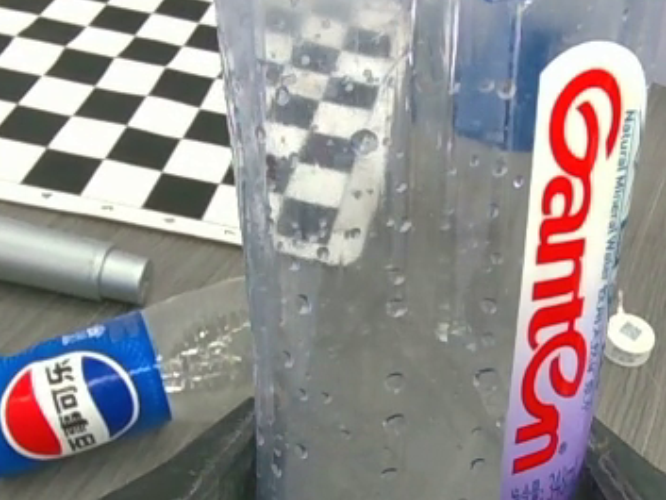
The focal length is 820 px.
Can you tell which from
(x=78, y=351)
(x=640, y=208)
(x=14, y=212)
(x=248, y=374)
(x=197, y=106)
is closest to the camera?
(x=78, y=351)

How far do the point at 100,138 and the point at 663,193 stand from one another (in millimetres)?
385

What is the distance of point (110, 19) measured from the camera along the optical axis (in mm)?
664

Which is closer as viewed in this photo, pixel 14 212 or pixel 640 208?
pixel 14 212

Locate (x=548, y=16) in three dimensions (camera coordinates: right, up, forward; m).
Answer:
(0.021, 0.023, 0.080)

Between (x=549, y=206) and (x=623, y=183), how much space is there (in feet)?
0.039

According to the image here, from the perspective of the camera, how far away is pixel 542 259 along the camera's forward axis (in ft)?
0.288

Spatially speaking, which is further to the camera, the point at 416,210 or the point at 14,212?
the point at 14,212

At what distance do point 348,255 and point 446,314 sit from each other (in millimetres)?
13

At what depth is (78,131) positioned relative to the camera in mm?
556

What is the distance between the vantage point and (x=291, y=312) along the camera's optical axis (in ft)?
0.321

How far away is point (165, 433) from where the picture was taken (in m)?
0.391

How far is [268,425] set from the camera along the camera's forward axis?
0.108m

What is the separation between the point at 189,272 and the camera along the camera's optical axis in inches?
18.55

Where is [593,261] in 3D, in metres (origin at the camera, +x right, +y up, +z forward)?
(0.030, -0.001, 0.092)

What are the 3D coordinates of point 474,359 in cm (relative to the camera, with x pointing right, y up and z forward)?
(1.6, -1.3, 9.1)

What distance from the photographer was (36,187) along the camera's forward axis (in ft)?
1.682

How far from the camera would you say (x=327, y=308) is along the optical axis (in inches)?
3.73

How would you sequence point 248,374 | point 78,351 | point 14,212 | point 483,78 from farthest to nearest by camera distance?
point 14,212
point 248,374
point 78,351
point 483,78

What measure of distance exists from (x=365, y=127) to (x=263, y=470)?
52 mm

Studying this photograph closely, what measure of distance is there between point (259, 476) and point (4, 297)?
365 millimetres
